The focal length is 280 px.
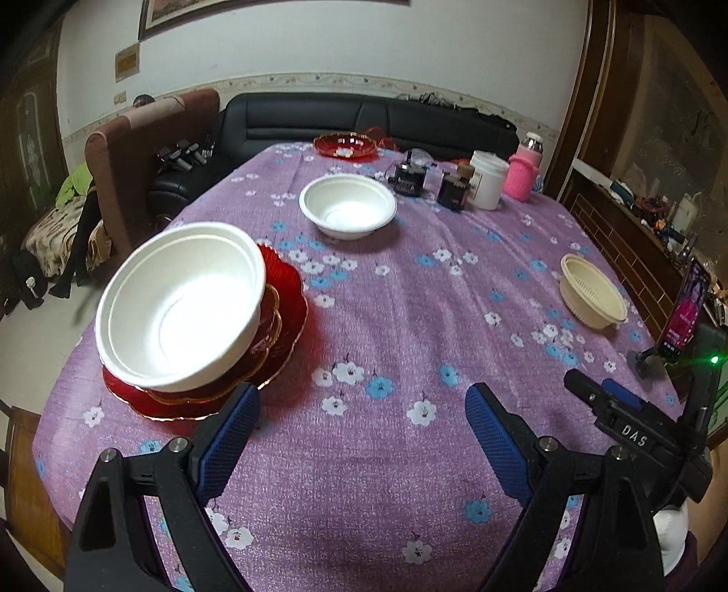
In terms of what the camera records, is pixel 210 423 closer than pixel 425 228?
Yes

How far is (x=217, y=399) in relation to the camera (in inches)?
6.80

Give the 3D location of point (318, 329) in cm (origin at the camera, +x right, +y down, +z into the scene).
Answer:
(-4.4, 2.1, 26.8)

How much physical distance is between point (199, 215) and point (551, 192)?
74.63 inches

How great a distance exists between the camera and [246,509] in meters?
0.142

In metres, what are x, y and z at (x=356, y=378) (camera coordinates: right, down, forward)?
(-0.006, 0.062, 0.236)

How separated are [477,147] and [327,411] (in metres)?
1.637

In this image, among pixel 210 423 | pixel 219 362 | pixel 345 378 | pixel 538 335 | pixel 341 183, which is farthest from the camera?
pixel 341 183

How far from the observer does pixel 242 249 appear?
0.679 feet

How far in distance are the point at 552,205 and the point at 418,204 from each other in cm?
49.5

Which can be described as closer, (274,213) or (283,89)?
(274,213)

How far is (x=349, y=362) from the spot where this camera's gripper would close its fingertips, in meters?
0.119

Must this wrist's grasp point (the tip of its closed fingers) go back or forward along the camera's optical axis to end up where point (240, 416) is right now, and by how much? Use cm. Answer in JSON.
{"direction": "back", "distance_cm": 4.0}

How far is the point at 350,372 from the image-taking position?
0.788ft

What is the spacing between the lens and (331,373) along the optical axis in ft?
0.778

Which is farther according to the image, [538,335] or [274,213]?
[274,213]

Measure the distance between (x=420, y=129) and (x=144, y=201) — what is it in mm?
1474

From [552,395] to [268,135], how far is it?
5.417 ft

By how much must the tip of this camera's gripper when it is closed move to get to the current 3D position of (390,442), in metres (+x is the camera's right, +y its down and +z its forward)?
(0.021, 0.070, 0.069)

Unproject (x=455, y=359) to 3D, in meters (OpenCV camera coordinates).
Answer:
(0.090, 0.052, 0.261)

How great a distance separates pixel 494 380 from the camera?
0.815 ft

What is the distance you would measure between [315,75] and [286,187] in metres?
1.417

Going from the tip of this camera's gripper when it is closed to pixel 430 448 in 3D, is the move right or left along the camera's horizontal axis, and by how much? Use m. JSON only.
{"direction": "right", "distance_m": 0.053}

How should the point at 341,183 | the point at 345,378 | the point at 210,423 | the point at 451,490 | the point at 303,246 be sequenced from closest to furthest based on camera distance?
the point at 210,423, the point at 451,490, the point at 345,378, the point at 303,246, the point at 341,183

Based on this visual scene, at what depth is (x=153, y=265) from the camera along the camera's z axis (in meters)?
0.191

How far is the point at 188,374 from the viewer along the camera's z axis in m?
0.136

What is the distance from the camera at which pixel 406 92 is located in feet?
4.294
